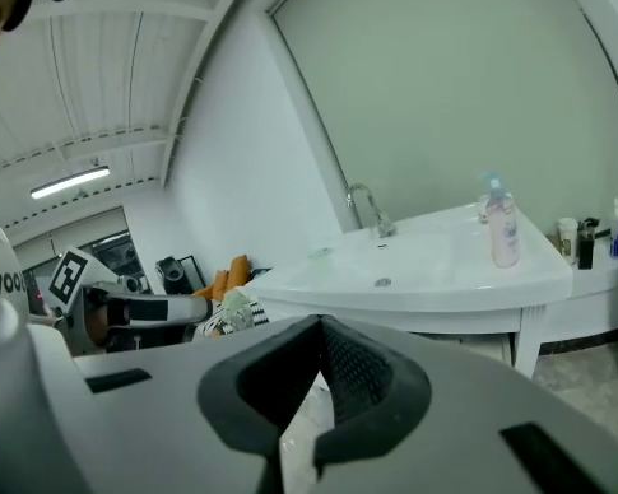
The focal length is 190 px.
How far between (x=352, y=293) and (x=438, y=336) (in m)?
0.228

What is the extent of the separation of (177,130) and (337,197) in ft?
8.141

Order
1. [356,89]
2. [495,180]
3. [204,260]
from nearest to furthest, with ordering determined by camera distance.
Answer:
[495,180]
[356,89]
[204,260]

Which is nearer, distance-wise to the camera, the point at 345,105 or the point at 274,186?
the point at 345,105

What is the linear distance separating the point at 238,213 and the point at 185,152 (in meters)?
1.393

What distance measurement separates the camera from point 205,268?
3.146 meters

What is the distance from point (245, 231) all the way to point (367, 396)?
1.736 m

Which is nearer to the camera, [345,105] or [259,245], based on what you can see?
[345,105]

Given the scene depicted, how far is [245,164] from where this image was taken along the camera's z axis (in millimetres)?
1328

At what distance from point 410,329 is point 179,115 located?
2.774 metres

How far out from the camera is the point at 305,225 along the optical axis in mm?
1160

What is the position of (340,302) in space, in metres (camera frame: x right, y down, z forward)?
(0.078, 0.139, 0.473)

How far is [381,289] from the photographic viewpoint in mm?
386

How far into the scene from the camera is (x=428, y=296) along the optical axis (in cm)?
30.8

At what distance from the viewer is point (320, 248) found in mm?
976

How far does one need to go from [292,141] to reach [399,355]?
1.101 m

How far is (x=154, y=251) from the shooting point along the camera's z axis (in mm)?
3192

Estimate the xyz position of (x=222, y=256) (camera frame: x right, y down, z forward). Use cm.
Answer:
(-108.4, 13.4, 234.4)

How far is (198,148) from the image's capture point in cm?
179.1

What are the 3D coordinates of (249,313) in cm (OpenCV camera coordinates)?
(-37.8, 42.5, 119.1)

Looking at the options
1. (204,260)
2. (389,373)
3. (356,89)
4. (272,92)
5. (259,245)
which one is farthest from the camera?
(204,260)

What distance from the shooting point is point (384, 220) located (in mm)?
742

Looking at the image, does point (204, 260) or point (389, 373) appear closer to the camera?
point (389, 373)
